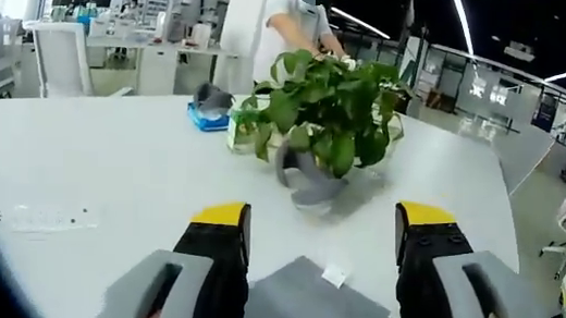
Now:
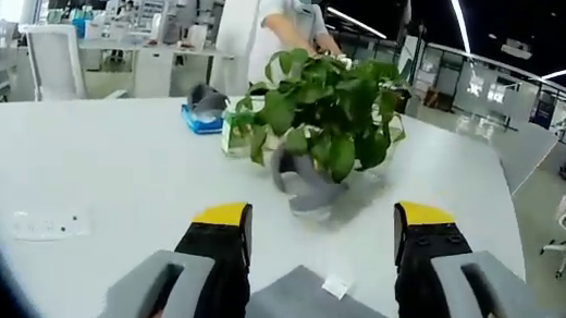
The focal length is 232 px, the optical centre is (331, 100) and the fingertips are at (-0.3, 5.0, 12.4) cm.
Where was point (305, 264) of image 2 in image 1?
[306, 255]
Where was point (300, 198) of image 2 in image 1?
[302, 192]
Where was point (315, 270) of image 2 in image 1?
[316, 261]
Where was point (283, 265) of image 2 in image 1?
[286, 255]
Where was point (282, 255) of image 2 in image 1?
[285, 246]
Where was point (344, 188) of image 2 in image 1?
[344, 184]
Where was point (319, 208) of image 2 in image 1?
[320, 202]
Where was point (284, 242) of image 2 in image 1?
[287, 234]
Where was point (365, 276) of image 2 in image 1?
[363, 268]
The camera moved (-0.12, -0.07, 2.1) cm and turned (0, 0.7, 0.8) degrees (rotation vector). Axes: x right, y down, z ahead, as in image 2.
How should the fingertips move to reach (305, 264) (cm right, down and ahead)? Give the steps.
Match in image 1: (306, 255)
Lens distortion: too large to triangulate
Depth by eye ~ 26.6 cm
Right of the camera ~ -3.7 cm
Down from the camera ~ 23.3 cm
From the fingertips = (right, down, depth) - fingertips = (-3.7, 23.3, 26.6) - (-0.3, 5.0, 12.4) = (-3.4, 18.3, 14.2) cm
Between the fingers? no
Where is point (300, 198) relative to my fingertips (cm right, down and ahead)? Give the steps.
Match in image 1: (302, 192)
Lens distortion: small
With the camera's turn undone = (302, 192) rotated by (0, -0.7, -0.8) degrees = (300, 193)
Parallax in y = 193 - 198 = -5 px, too small to triangulate
Depth by eye ~ 35.2 cm
Right of the camera ~ -5.0 cm
Down from the camera ~ 16.0 cm
From the fingertips = (right, down, depth) - fingertips = (-5.0, 16.0, 35.2) - (-0.3, 5.0, 12.4) = (-4.7, 11.0, 22.8) cm
Between the fingers? no
